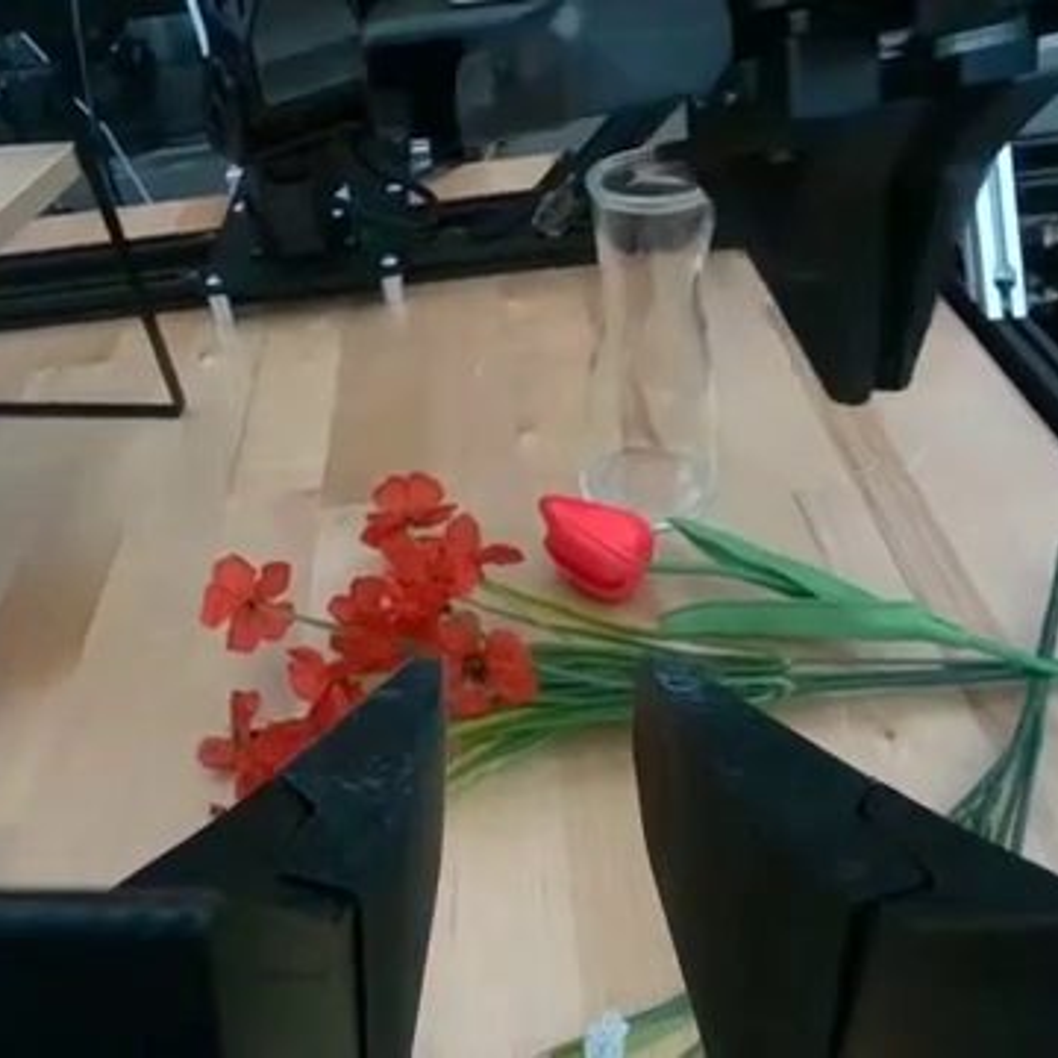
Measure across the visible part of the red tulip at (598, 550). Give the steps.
Actual size ≈ 4.0 cm
Edge pixels: (546, 540), (650, 561)
Size in pixels = √((650 - 546)² + (561 - 540)²) = 106 px
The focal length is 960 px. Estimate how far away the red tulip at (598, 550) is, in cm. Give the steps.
Distance = focal length × actual size / size in pixels = 960 × 4.0 / 106 = 36.2 cm
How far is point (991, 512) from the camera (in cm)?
39.2
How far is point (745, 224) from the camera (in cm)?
23.4
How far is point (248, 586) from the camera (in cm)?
35.5
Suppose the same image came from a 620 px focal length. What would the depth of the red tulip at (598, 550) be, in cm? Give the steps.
Distance = focal length × actual size / size in pixels = 620 × 4.0 / 106 = 23.4 cm
